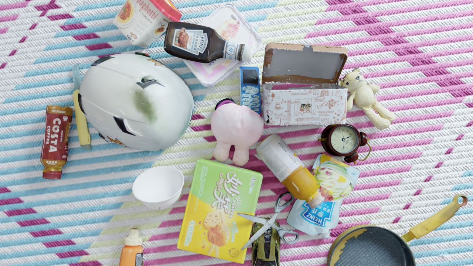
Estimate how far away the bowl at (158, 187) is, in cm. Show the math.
Edges: (132, 187), (182, 187)
Physical size ≈ 11.8 cm
Apparent size = 182 − 132 = 50 px
Focal length ≈ 340 px
Distance = focal length × physical size ÷ apparent size = 340 × 11.8 ÷ 50 = 80.2 cm
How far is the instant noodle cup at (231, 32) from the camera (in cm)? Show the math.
Edges: (189, 68), (247, 20)
Physical size ≈ 17.9 cm
Apparent size = √((247 − 189)² + (68 − 20)²) = 75 px
Distance = focal length × physical size ÷ apparent size = 340 × 17.9 ÷ 75 = 81.1 cm
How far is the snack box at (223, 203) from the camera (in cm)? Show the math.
Edges: (231, 165), (209, 256)
Physical size ≈ 21.8 cm
Apparent size = √((231 − 209)² + (256 − 165)²) = 94 px
Distance = focal length × physical size ÷ apparent size = 340 × 21.8 ÷ 94 = 78.9 cm
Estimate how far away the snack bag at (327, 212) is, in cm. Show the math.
Edges: (339, 160), (305, 233)
Physical size ≈ 18.9 cm
Apparent size = √((339 − 305)² + (233 − 160)²) = 81 px
Distance = focal length × physical size ÷ apparent size = 340 × 18.9 ÷ 81 = 79.3 cm
